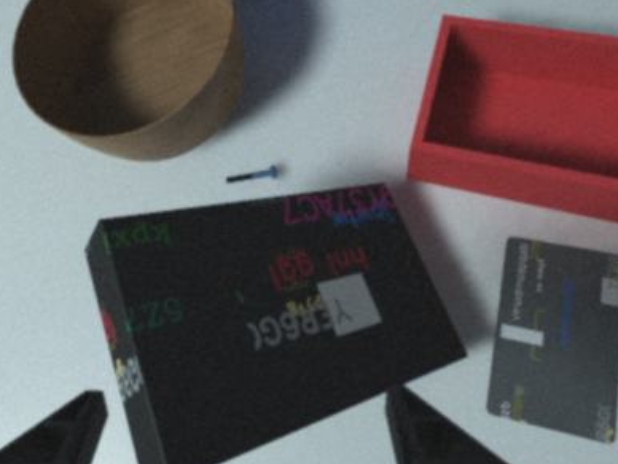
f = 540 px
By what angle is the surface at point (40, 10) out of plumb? 3°.
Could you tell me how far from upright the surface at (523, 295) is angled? 90°.
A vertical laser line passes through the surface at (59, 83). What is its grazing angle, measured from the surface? 11°.
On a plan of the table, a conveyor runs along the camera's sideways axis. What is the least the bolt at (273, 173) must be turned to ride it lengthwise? 8°.
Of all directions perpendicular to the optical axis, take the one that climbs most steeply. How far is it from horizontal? 15°.
